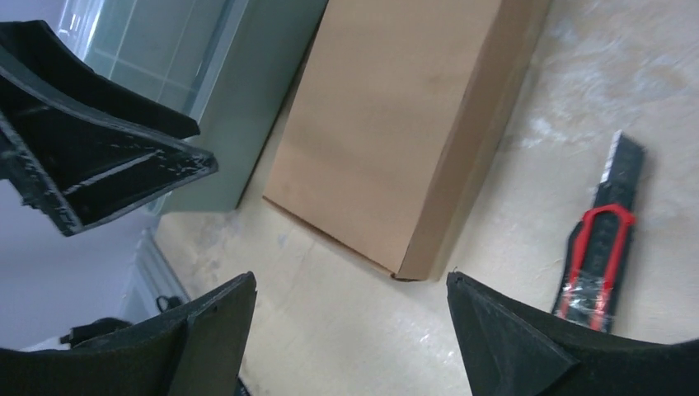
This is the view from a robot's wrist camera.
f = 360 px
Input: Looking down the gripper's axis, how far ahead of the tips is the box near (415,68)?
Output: 17.2 centimetres
